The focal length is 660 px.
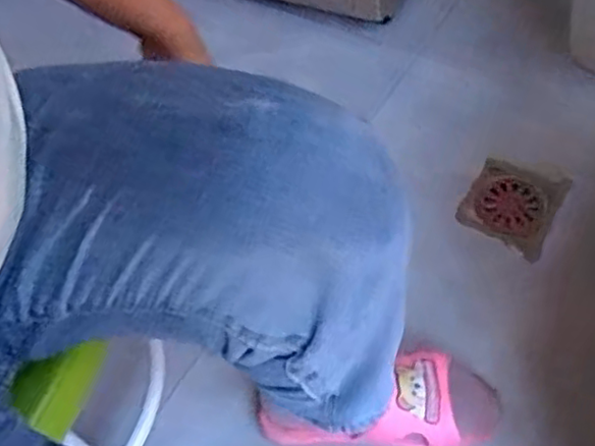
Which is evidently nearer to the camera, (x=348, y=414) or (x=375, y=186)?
(x=375, y=186)

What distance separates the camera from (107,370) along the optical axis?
26.94 inches

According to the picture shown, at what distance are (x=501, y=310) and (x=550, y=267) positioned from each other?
0.287 feet

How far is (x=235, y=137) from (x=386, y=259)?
0.097 metres

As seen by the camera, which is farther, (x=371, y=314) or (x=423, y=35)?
(x=423, y=35)

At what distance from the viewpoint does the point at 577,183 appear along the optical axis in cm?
79.6

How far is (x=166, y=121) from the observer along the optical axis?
317 millimetres

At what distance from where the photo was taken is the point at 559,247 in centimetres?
75.0

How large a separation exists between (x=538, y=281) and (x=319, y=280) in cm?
49.3

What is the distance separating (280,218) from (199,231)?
0.041m

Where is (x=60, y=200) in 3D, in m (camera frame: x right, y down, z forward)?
(-0.114, -0.012, 0.358)

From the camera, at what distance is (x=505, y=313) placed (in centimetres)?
70.0

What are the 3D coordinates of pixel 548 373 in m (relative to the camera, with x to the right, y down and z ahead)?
(0.255, 0.154, 0.650)

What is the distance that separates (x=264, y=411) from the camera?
655 mm

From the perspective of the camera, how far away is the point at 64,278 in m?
0.375

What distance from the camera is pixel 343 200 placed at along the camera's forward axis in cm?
29.0

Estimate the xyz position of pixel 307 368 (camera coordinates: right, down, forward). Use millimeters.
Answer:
(7, 75, 354)

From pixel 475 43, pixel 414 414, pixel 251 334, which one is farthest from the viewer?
pixel 475 43

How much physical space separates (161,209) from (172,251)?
0.064ft

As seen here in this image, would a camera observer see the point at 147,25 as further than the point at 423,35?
No

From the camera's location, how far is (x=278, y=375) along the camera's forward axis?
0.367m

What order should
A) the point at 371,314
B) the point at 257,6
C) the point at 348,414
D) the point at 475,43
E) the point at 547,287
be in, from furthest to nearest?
the point at 257,6, the point at 475,43, the point at 547,287, the point at 348,414, the point at 371,314

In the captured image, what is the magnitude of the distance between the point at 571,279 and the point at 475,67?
368 mm
